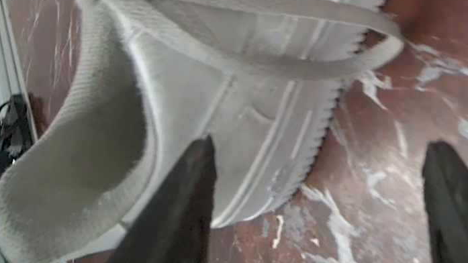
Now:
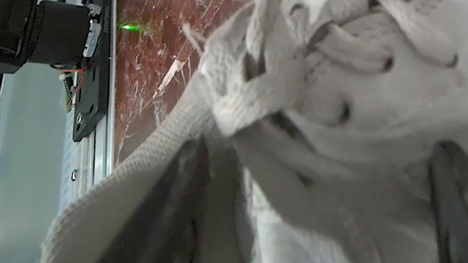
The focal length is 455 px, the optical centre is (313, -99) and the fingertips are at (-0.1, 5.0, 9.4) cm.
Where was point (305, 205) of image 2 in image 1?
[151, 12]
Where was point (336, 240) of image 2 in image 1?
[175, 24]
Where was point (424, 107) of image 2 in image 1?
out of view
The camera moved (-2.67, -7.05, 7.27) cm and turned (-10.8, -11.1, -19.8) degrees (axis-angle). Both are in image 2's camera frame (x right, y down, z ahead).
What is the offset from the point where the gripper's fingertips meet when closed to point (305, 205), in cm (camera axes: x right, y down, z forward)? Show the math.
Match in image 1: (151, 12)
Lens distortion: small
Corrected for the turn = (151, 12) rotated by (10.8, 11.1, 19.8) degrees = (234, -120)
Parallax in y = -120 - 205 = -325 px
Pixels from centre = -120 - (-99) = -21 px
Depth = (focal length * move down - pixels from centre * move ahead) / parallax = (455 * (-7.05) - (-21) * 7.27) / (-325) = (-3207.75 - (-152.67)) / (-325) = -3055.08 / (-325) = 9.4 cm
Right of the camera ≈ -0.2 cm
Down from the camera ≈ 5.9 cm
Offset = (right, down, depth) - fingertips = (-0.2, 5.9, 9.4) - (-0.1, 5.0, 9.4) = (-0.1, 0.9, 0.0) cm
If I closed now, would that point be between the fingertips? yes
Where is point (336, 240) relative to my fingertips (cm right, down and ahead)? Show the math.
Match in image 1: (175, 24)
Lens distortion: small
Corrected for the turn = (175, 24) rotated by (10.8, 11.1, 19.8) degrees = (251, -102)
Parallax in y = -102 - 240 = -342 px
Pixels from centre = -102 - (-99) = -3 px
Depth = (focal length * move down - pixels from centre * move ahead) / parallax = (455 * (-7.05) - (-3) * 7.27) / (-342) = (-3207.75 - (-21.81)) / (-342) = -3185.94 / (-342) = 9.3 cm
Right of the camera ≈ 0.5 cm
Down from the camera ≈ 6.5 cm
Offset = (right, down, depth) - fingertips = (0.5, 6.5, 9.3) - (-0.1, 5.0, 9.4) = (0.6, 1.5, -0.1) cm
If I closed now, would that point be between the fingertips? maybe
